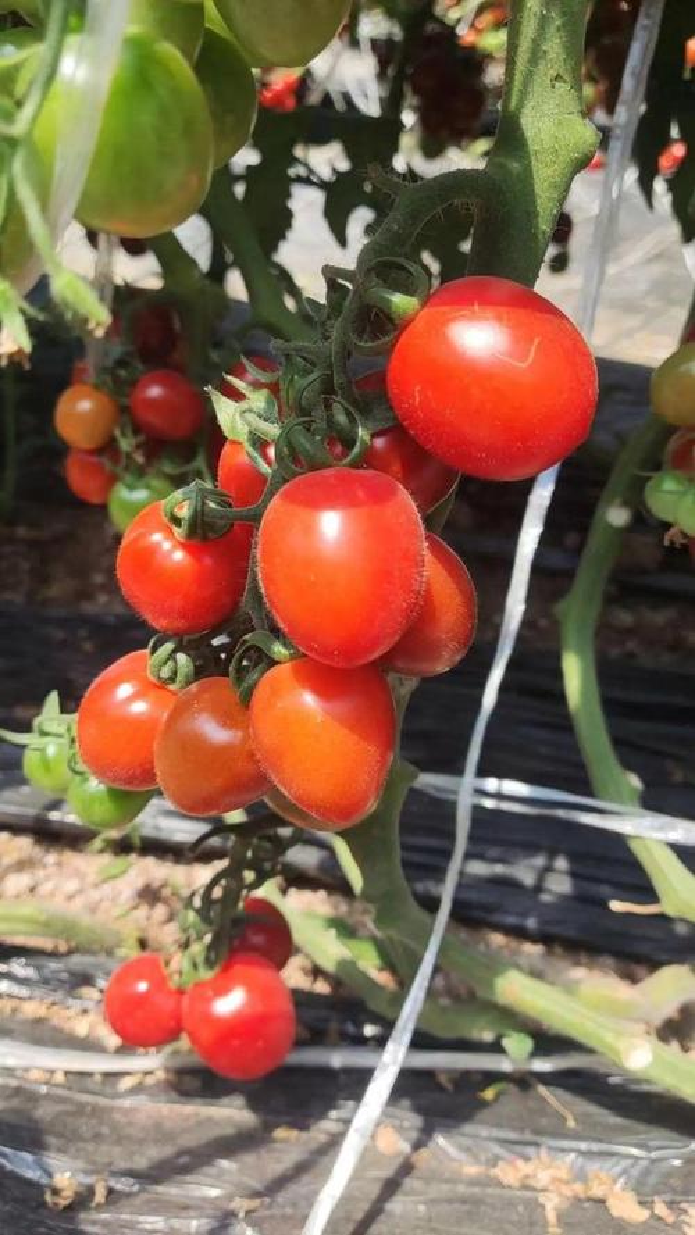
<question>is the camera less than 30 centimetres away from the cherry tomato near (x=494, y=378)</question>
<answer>yes</answer>
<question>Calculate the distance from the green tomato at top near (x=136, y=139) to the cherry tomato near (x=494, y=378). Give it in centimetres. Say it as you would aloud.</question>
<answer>seven centimetres</answer>
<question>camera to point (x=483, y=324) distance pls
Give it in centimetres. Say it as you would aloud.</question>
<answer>twenty-five centimetres</answer>
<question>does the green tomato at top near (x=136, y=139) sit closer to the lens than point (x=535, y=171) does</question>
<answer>yes</answer>
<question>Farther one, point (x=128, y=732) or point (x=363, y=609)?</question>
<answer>point (x=128, y=732)</answer>
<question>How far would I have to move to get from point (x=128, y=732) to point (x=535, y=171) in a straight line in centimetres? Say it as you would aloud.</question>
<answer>fourteen centimetres</answer>
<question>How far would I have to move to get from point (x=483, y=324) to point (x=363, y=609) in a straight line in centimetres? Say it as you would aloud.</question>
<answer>five centimetres</answer>
